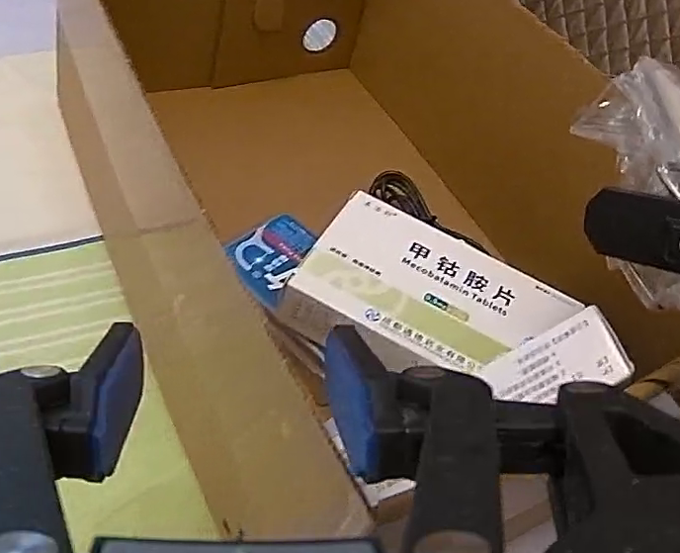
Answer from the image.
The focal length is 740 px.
> Can you see the white medicine carton? True or false?
True
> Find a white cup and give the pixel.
Can't see any white cup
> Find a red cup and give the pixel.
Can't see any red cup
